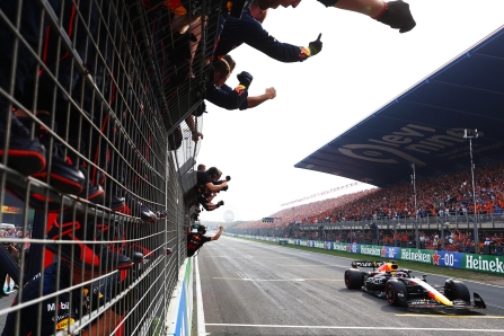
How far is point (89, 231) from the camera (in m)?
1.342
